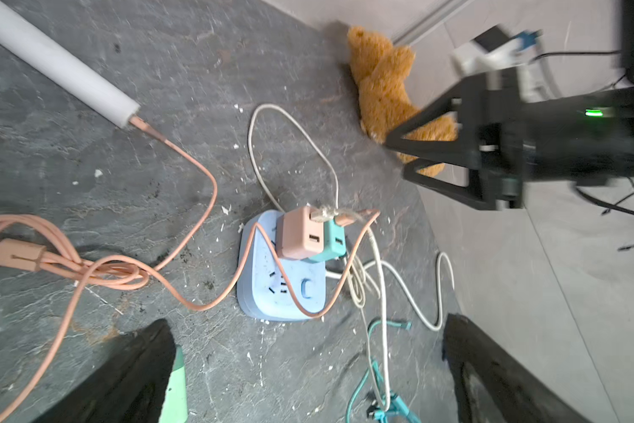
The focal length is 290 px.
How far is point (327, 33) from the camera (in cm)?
61.8
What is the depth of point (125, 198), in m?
0.23
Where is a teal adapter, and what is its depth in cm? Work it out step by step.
Pixel: (332, 232)
Edges: (323, 261), (341, 226)
Apparent size = sqrt((341 - 323)^2 + (261 - 226)^2) = 39 px
True size: about 3.7 cm
Depth = focal length * true size / apparent size = 290 * 3.7 / 39 = 27.5 cm
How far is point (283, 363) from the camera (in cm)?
28.2
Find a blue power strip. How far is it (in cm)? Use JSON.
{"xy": [265, 299], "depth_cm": 25.8}
